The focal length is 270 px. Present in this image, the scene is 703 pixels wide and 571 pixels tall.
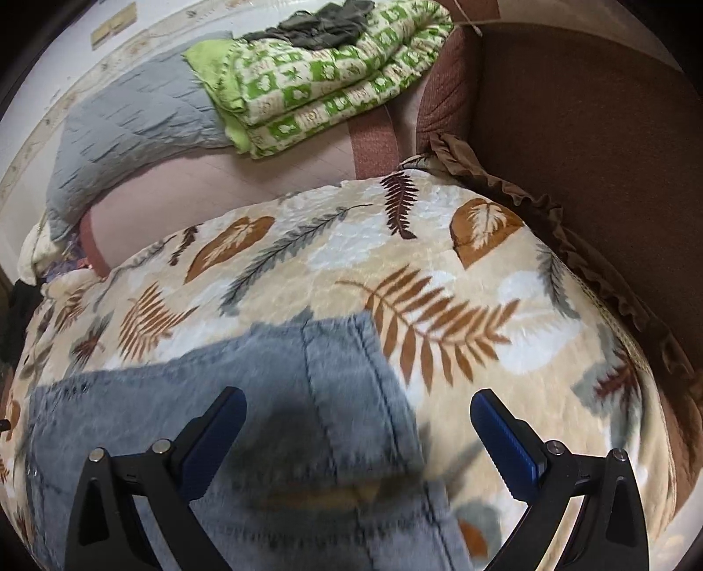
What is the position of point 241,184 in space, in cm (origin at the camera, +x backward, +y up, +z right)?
(-43.7, 23.6, -21.7)

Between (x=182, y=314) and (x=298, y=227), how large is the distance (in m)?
0.212

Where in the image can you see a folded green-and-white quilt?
(325, 75)

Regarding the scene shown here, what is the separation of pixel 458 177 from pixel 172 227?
22.24 inches

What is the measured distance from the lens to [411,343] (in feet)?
0.803

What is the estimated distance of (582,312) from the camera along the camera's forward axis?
23.1 cm

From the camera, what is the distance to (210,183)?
1.384ft

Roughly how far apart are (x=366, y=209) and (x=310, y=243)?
109mm

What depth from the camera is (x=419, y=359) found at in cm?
23.3

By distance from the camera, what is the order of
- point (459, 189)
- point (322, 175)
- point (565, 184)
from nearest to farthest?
point (565, 184)
point (459, 189)
point (322, 175)

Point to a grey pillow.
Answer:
(132, 119)

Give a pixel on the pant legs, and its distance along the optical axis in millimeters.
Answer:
(273, 395), 206 millimeters

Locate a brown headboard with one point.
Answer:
[570, 131]

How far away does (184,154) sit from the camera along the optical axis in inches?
15.01

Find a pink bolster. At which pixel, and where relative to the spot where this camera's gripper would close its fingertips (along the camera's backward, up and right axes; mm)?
(245,175), offset (-301, 287, -208)

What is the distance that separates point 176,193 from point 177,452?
54.0 centimetres

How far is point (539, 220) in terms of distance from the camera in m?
0.312

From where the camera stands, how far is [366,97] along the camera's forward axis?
35.4 cm

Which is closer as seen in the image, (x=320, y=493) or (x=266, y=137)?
(x=320, y=493)

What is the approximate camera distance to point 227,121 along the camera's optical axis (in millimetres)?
327

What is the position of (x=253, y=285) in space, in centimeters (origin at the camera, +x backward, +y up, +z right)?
(-31.9, 3.0, -12.8)

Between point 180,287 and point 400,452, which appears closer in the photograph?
point 400,452
